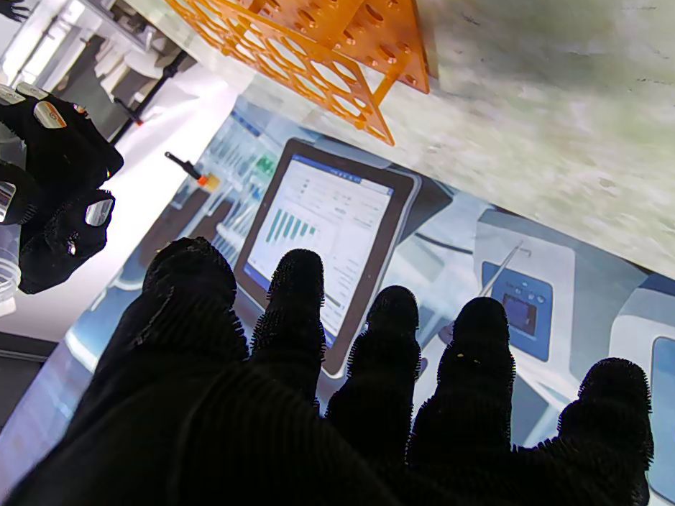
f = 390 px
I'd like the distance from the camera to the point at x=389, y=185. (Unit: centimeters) The point at x=389, y=185 sits about 77.4 centimeters away.
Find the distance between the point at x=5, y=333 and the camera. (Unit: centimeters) 403.0 centimeters from the camera.
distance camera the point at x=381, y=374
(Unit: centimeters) The point at x=381, y=374 sits about 12.7 centimeters away.
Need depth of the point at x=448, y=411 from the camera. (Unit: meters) 0.109 meters, roughly.
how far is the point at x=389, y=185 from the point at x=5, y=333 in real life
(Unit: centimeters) Around 479.7 centimeters, point to point.
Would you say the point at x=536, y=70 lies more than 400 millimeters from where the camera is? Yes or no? no
